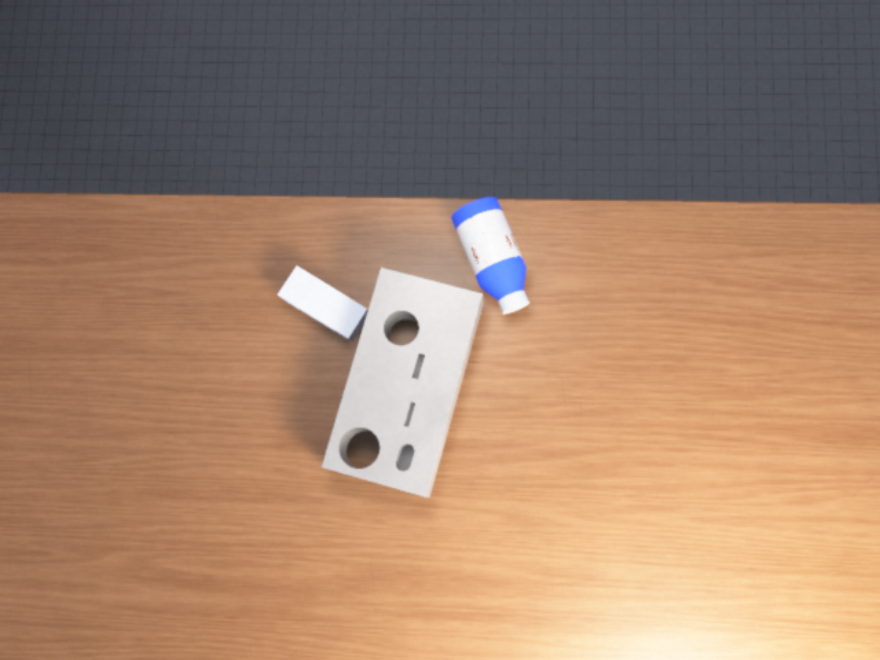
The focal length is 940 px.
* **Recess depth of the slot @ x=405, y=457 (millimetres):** 18 mm
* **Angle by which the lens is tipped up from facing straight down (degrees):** 11 deg
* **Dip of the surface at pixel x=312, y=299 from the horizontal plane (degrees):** 0 deg
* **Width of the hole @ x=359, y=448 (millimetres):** 42 mm
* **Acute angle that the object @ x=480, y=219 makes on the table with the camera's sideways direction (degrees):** 68 deg
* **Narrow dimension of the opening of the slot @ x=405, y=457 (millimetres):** 15 mm
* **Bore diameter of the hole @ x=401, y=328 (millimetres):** 37 mm
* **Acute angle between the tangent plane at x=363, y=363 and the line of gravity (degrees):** 90 deg
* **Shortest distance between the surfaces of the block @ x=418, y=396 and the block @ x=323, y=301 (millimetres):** 6 mm
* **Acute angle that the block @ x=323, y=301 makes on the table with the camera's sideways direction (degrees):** 32 deg
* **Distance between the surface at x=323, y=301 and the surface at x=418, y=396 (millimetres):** 150 mm
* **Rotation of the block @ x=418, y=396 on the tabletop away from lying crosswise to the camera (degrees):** 74 deg
